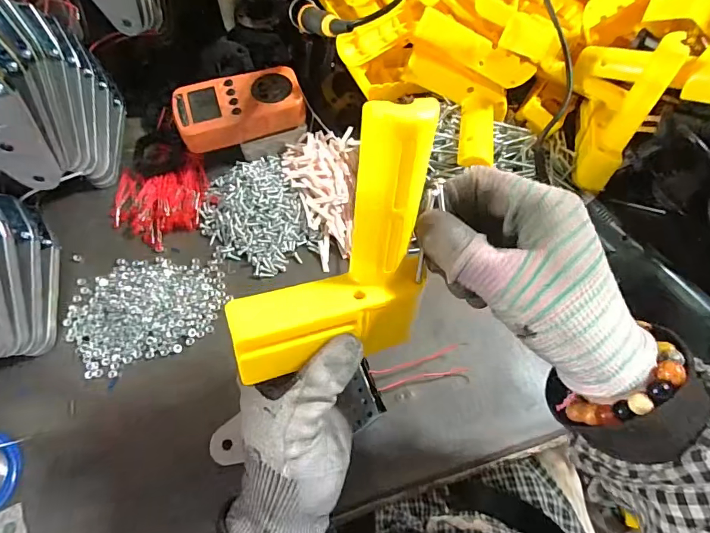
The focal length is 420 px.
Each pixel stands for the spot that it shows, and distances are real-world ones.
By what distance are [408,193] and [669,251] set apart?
1.339 feet

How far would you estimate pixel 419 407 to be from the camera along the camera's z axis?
0.37 metres

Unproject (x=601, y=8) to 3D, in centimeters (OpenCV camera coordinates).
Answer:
(23.1, -24.2, 39.0)

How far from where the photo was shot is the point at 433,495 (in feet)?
1.69

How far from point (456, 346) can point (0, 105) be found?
40.4cm

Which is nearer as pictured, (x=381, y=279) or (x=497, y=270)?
(x=497, y=270)

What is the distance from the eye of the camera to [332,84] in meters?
0.45

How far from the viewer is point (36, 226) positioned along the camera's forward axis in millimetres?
386

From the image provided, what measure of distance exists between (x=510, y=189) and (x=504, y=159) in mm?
257

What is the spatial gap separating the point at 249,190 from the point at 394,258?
0.26m

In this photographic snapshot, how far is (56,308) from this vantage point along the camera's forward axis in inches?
15.47

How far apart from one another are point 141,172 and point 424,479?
41.3 centimetres

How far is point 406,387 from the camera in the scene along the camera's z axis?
1.230 feet

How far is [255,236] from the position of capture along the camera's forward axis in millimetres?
423

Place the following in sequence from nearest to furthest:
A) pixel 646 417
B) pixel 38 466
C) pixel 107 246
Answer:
pixel 646 417
pixel 38 466
pixel 107 246

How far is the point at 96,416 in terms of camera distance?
0.36 m

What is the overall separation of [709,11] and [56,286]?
639mm

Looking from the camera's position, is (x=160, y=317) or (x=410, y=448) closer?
(x=410, y=448)

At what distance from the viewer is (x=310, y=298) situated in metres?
0.23

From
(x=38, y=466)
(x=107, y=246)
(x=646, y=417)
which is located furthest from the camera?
(x=107, y=246)

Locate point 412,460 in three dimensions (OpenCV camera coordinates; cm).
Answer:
(4.7, 15.7, 34.9)

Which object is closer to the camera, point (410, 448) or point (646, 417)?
point (646, 417)

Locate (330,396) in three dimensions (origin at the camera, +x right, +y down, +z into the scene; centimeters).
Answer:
(-1.3, 6.7, 22.3)
